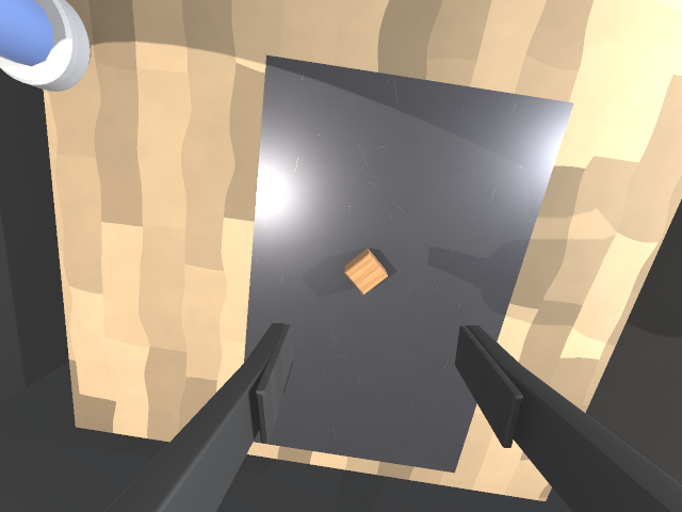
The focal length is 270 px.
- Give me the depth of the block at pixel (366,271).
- About 11.1 in from the camera.
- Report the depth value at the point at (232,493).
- The point at (232,493) sits about 55.1 in away.
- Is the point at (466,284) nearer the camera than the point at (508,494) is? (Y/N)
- Y
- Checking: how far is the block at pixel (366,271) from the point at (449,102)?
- Around 7.4 in, point to point.
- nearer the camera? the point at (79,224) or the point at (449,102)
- Closer: the point at (449,102)
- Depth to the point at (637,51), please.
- Maybe 10.0 in.
